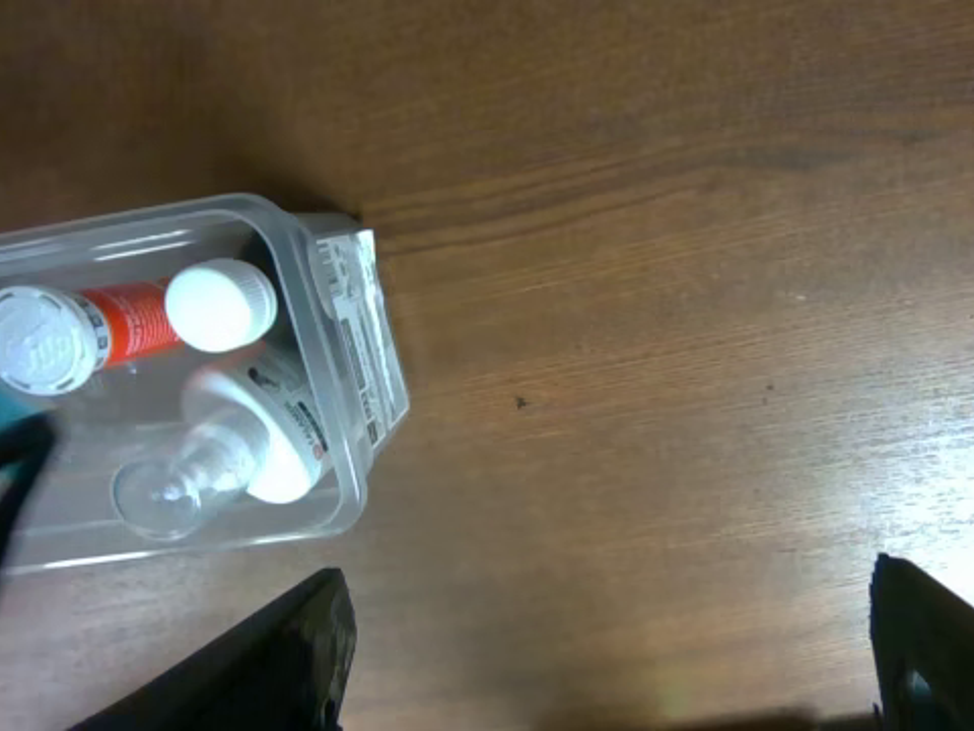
1. Would the hand remain short of the label at <343, 250> following a 21 in forward move along its axis?
(1) No
(2) Yes
1
2. How close are the fingertips to the container at <7, 267>, distance-wise?
(1) 11 in
(2) 3 in
(3) 6 in
(4) 2 in
1
3. How far away from the fingertips is the white cap at <222, 305>?
(1) 11 in
(2) 7 in
(3) 18 in
2
4. Please say if the label at <343, 250> is on the left or right of the tool.
(1) left
(2) right
1
